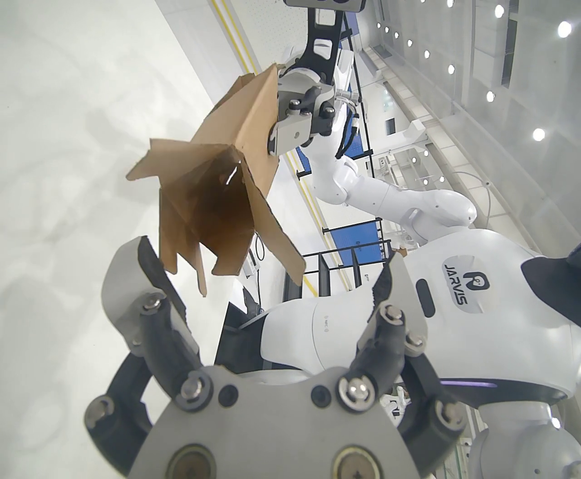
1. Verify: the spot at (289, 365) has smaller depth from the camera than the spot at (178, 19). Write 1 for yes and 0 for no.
1
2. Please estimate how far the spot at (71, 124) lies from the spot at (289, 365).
about 0.643 m
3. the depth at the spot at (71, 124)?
about 0.262 m
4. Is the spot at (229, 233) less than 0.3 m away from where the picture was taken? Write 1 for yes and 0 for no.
1
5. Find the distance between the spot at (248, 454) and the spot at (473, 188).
about 5.776 m
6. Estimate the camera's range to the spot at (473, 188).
about 4.138 m
